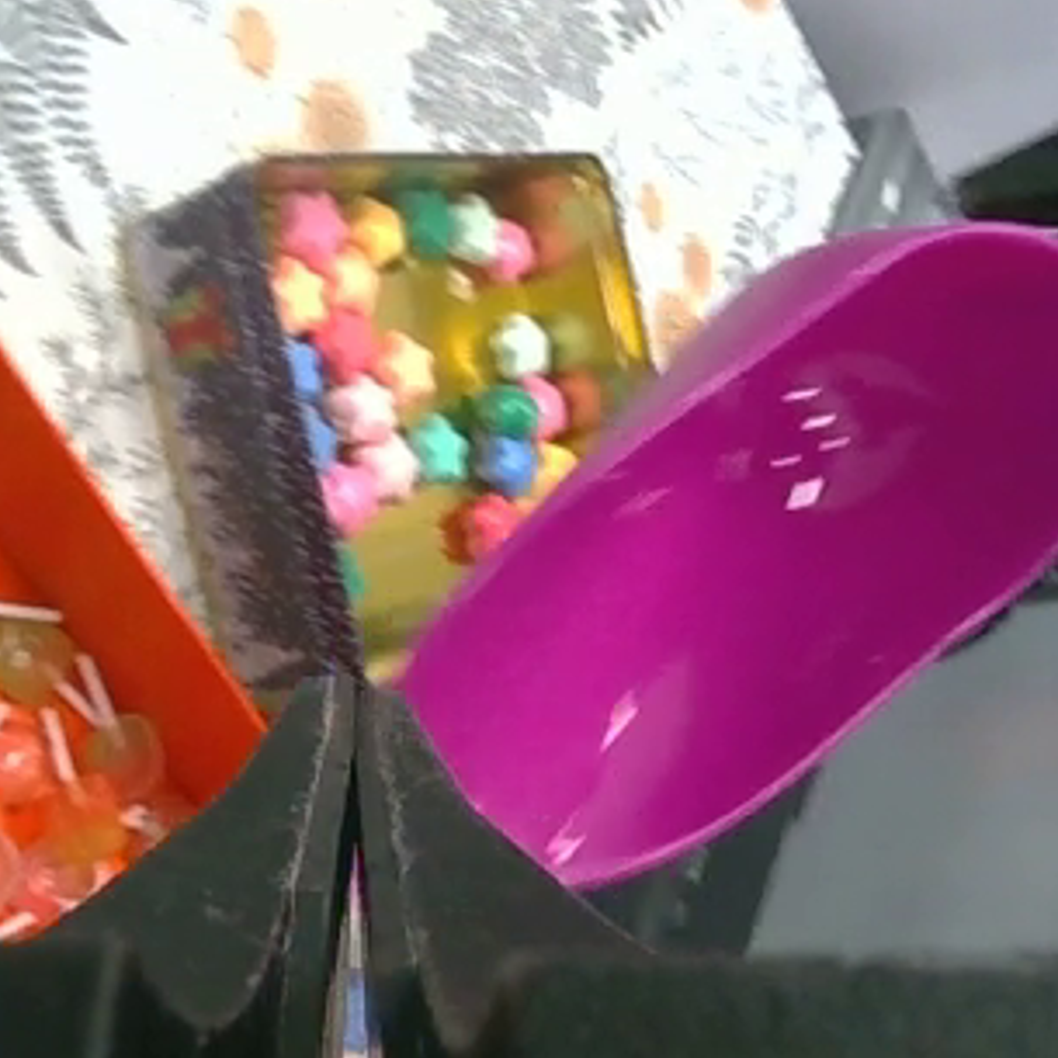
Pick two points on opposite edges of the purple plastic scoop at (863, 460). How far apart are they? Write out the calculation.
True size ≈ 5.9 cm
Edge pixels: (718, 315), (1005, 602)
Apparent size = √((1005 − 718)² + (602 − 315)²) = 406 px
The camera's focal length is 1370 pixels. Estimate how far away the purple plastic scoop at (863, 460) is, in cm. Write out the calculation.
Distance = focal length × true size ÷ apparent size = 1370 × 5.9 ÷ 406 = 19.9 cm
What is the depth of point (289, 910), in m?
0.08
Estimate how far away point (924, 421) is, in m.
0.20
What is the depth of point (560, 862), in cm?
18.1
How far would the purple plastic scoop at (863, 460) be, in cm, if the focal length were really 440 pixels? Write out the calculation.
Distance = focal length × true size ÷ apparent size = 440 × 5.9 ÷ 406 = 6.4 cm
